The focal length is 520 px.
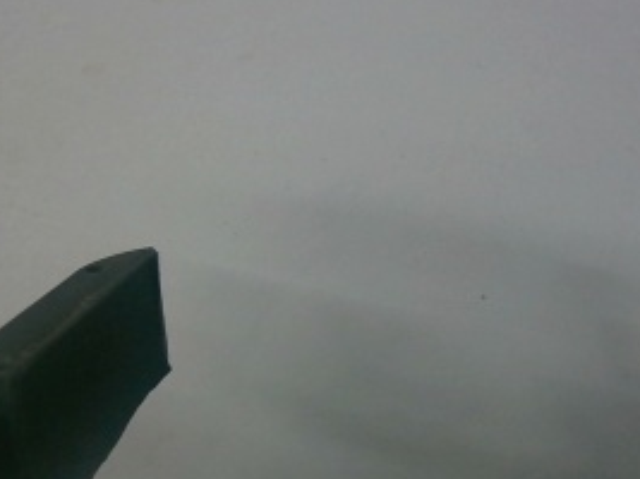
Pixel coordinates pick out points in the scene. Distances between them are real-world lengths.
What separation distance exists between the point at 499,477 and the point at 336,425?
3.6 cm

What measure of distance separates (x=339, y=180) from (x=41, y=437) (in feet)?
0.340

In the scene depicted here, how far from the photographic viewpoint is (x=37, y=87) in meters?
0.198

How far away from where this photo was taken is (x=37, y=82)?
0.200 m

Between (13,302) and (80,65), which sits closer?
(13,302)

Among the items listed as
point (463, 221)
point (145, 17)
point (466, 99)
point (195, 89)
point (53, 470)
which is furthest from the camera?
point (145, 17)

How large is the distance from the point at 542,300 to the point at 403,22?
4.39 inches

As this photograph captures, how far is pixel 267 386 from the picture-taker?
125 millimetres

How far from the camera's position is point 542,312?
0.396 ft

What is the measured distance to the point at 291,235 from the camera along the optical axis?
14.5 cm

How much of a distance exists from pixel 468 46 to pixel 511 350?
10.4cm

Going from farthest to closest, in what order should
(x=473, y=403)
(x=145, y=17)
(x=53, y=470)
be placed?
(x=145, y=17), (x=473, y=403), (x=53, y=470)

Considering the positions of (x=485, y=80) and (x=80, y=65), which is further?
(x=80, y=65)

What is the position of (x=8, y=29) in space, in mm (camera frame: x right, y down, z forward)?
(-127, -86, 222)

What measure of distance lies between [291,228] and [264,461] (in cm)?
6.0

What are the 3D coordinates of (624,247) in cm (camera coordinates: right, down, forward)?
(7.6, 0.2, 12.5)

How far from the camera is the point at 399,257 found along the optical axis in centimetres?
13.6

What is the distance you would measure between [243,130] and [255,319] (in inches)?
2.57

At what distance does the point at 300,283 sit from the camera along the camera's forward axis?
137mm

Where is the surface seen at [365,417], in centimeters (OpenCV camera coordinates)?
(1.0, 4.0, 11.7)

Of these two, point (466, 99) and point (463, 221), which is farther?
point (466, 99)

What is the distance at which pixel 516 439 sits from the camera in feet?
0.356

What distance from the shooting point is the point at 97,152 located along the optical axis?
6.91 inches
